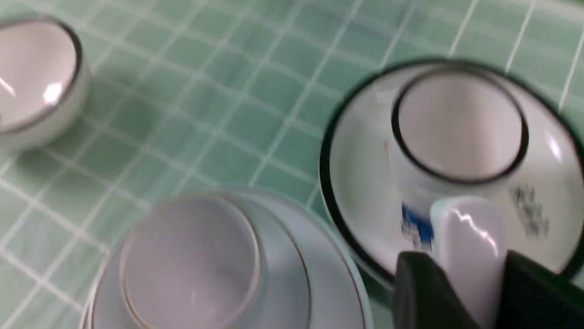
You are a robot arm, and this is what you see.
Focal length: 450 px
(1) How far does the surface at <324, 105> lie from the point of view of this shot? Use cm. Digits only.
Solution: 37.6
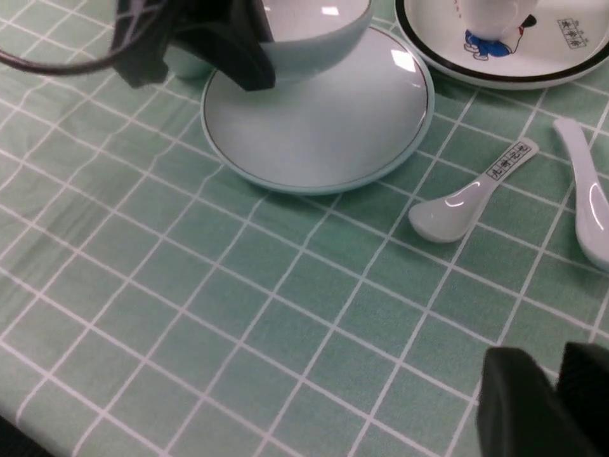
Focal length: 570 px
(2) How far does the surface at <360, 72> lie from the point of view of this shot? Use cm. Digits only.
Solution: 47.8
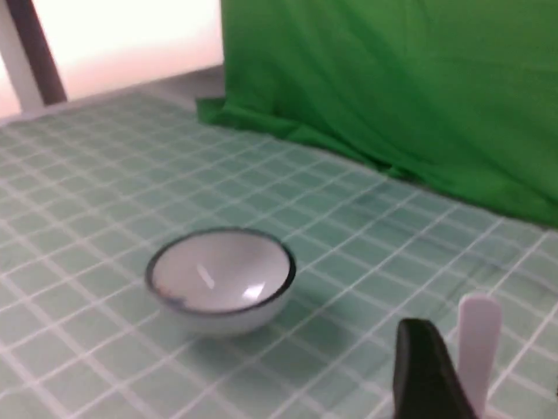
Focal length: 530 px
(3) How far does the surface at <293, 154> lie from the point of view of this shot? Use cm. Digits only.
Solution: 68.0
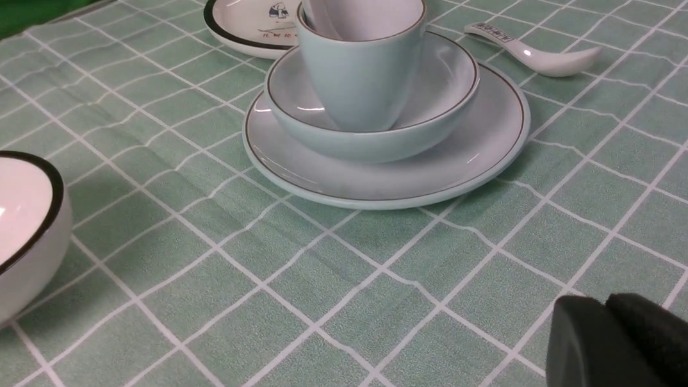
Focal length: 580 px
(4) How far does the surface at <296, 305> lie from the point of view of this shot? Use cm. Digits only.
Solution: 28.5
